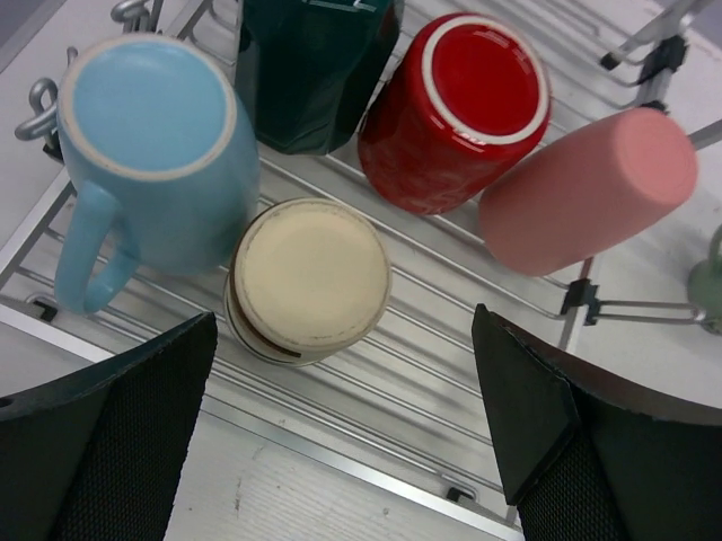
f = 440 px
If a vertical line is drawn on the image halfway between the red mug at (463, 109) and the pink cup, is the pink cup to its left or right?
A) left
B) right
B
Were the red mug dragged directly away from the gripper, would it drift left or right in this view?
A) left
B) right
B
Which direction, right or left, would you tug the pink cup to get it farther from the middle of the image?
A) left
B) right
B
